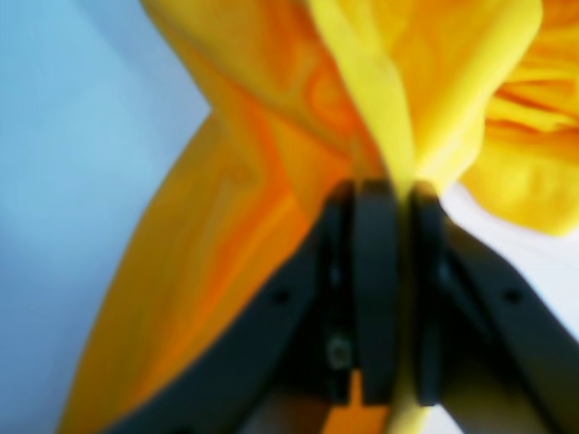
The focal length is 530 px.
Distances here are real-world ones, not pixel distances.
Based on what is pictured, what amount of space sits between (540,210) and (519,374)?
0.385ft

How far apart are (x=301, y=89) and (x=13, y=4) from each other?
158mm

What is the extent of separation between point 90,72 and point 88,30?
1.8 centimetres

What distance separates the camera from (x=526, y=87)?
16.1 cm

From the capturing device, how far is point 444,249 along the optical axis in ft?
0.30

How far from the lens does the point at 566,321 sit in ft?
0.54

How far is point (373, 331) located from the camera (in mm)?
92

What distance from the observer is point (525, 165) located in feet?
0.54

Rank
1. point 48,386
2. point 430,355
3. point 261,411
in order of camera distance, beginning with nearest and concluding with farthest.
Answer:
point 261,411 < point 430,355 < point 48,386

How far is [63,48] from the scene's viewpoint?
0.756ft

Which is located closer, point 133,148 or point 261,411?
point 261,411

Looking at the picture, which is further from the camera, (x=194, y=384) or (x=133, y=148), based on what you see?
(x=133, y=148)

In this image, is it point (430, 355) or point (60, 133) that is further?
point (60, 133)

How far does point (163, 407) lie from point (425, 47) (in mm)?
109

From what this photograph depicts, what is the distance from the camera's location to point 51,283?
0.20 m

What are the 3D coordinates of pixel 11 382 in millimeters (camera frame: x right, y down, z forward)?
(-90, 55, 195)

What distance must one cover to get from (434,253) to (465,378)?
0.02 m

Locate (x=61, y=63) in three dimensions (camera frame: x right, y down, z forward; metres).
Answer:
(-0.084, -0.058, 0.229)

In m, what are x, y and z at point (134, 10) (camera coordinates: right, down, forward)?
(-0.058, -0.081, 0.230)

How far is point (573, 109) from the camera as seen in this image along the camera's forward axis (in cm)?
15.8

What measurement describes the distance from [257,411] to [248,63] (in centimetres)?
10.2

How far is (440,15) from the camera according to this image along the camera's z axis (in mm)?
138

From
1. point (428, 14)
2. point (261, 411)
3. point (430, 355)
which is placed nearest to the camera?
point (261, 411)
